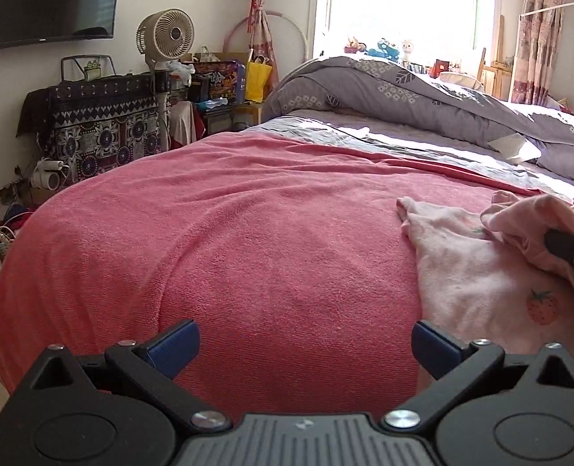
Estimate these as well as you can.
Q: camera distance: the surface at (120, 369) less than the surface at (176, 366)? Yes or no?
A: yes
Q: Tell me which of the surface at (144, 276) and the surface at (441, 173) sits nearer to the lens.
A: the surface at (144, 276)
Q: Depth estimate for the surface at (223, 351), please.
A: 16.6 cm
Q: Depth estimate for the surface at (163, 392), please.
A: 6.6 cm
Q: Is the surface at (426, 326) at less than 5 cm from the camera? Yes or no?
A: no
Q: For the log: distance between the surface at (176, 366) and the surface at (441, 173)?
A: 53.4 cm
